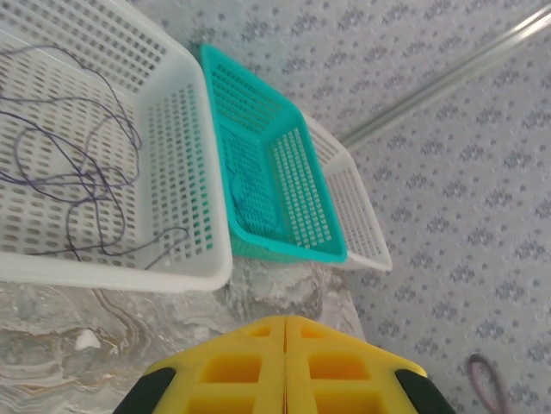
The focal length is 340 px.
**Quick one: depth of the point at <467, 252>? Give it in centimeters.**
Somewhere near 70.9cm.

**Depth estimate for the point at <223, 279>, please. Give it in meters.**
Looks like 0.325m.

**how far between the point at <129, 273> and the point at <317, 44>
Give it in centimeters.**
My estimate is 54.1cm.

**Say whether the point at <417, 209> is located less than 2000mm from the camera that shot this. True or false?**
True.

